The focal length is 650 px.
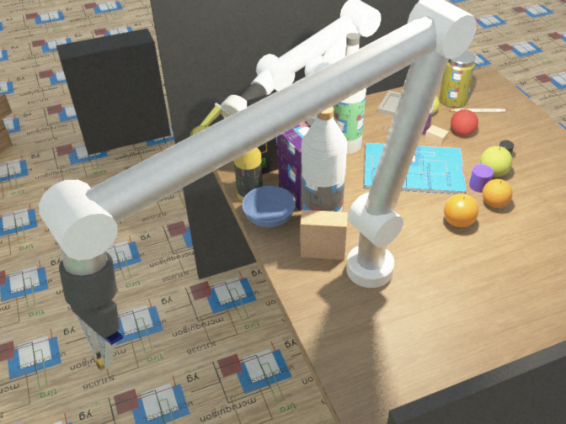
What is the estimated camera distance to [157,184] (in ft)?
2.793

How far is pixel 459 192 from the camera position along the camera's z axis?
1.484 m

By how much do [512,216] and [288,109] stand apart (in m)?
0.745

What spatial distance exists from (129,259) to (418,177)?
4.798 ft

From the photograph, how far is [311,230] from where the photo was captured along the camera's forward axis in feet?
4.264

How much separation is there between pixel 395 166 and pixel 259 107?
32.6cm

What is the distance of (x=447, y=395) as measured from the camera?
0.808m

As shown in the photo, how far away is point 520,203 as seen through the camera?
4.796 ft

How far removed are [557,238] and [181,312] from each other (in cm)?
145.1

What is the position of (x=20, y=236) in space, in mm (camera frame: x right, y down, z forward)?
(-1075, 102, 2717)

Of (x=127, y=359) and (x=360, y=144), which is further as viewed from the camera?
(x=127, y=359)

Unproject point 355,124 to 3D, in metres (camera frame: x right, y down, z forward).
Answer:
(0.174, -0.208, 1.544)

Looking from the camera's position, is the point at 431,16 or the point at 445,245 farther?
the point at 445,245

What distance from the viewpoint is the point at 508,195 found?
1.414 meters

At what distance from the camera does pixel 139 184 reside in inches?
33.23

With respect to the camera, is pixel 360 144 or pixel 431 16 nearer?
pixel 431 16

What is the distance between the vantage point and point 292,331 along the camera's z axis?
4.074 feet

